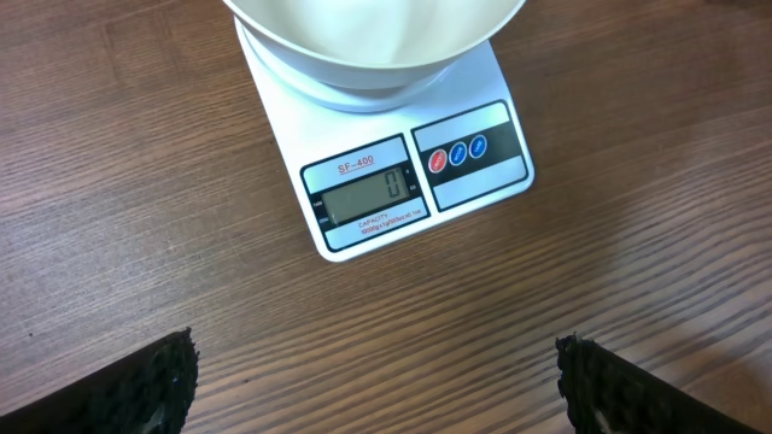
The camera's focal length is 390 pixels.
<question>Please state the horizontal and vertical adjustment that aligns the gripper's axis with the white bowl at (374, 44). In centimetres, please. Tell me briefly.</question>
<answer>Go 0.7cm left and 6.3cm up.</answer>
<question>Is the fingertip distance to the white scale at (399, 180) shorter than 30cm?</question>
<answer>yes</answer>
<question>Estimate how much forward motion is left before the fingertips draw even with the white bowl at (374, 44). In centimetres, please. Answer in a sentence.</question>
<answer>Ignoring sideways offset, the white bowl at (374, 44) is ahead of the fingertips along the approach axis by 19.2cm.</answer>
